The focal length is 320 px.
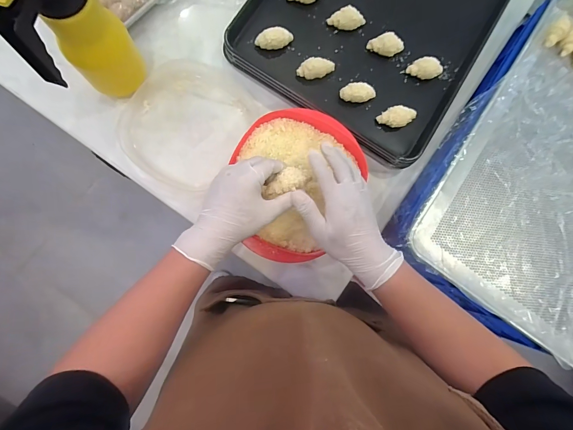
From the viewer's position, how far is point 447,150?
55.8 cm

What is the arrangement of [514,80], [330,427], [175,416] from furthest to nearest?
[514,80], [175,416], [330,427]

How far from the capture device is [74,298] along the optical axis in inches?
57.76

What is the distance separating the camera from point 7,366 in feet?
4.498

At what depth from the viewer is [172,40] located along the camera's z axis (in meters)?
0.591

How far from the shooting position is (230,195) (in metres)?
0.382

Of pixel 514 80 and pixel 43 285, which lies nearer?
pixel 514 80

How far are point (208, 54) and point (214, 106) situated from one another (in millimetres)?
101

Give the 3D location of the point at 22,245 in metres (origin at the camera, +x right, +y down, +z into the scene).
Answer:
(-1.177, 0.134, 1.426)

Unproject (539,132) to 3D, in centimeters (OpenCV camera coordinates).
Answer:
(47.4, -15.5, 59.7)

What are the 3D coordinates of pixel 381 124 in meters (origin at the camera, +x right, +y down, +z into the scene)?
(0.171, -0.164, 0.576)

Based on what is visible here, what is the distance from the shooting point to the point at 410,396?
238mm

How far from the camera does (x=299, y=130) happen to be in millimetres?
521

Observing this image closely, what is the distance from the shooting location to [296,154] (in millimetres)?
511

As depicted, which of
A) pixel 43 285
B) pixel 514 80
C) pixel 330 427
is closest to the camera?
pixel 330 427

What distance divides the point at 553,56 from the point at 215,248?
735 mm

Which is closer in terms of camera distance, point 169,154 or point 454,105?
point 169,154

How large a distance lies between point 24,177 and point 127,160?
4.316 ft

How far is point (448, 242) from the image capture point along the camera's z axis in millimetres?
532

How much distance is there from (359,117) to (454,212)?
9.30 inches

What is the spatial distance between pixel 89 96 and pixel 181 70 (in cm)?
16.3

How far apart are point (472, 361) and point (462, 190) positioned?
298 mm

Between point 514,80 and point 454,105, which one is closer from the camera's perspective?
point 514,80
